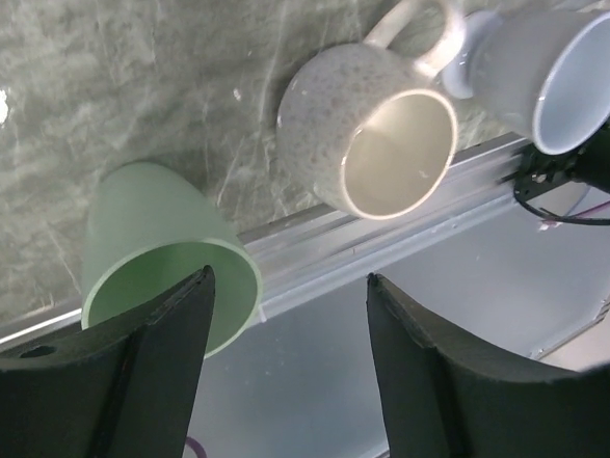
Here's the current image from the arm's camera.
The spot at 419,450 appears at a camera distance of 0.081 m.
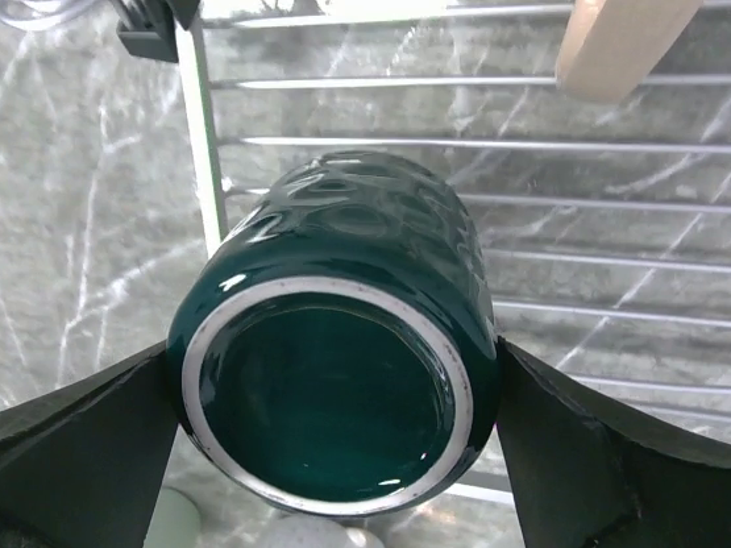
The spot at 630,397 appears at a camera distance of 0.285 m.
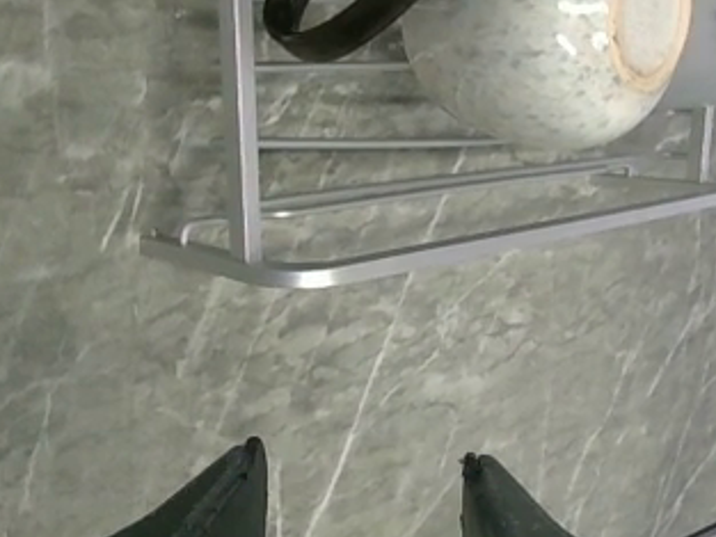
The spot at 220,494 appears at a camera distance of 0.116 m.
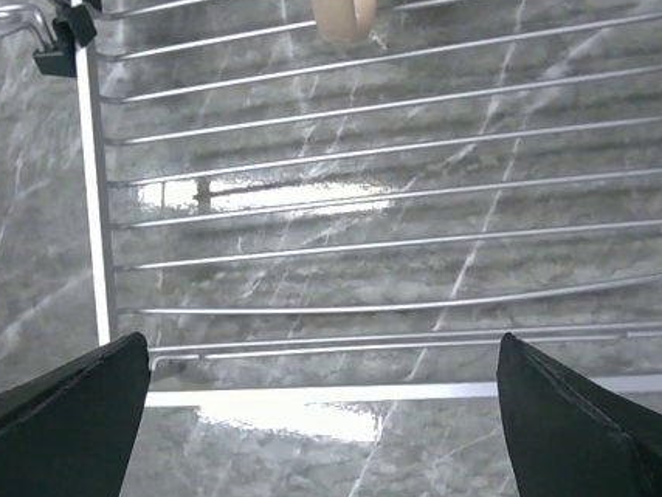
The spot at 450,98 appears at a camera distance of 0.344 m.
